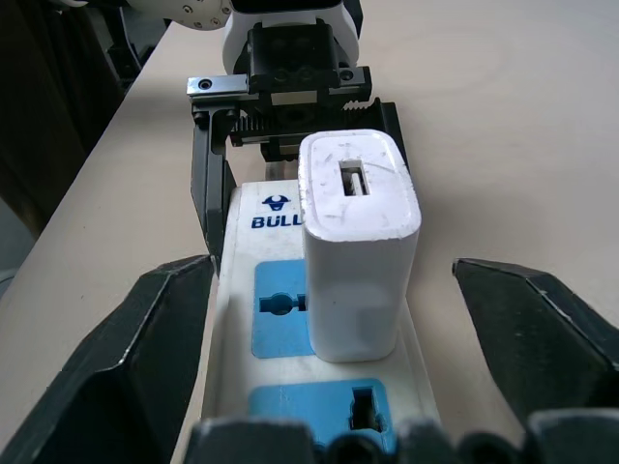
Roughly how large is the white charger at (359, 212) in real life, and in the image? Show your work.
Actual size ≈ 6.0 cm
Edge pixels: (354, 130), (370, 359)
Size in the image = sqrt((370 - 354)^2 + (359 - 130)^2) = 230 px
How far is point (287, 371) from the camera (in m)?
0.094
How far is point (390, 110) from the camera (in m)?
0.165
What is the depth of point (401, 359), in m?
0.098
